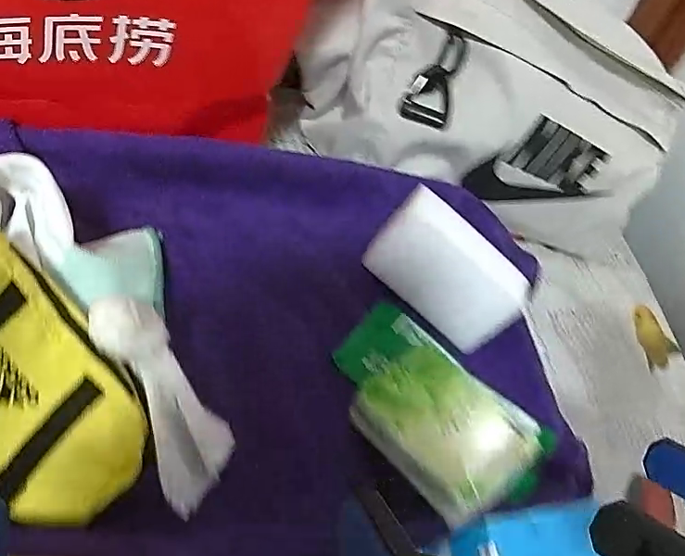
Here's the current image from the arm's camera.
What's the depth of the yellow pouch at pixel [6, 393] in this frame in centimeters?

about 17 centimeters

What's the depth of the purple cloth at pixel [278, 281] in this frame in centimeters?

about 30 centimeters

What's the depth of the white sponge block at pixel [446, 268] in this frame in centimeters?

about 30 centimeters

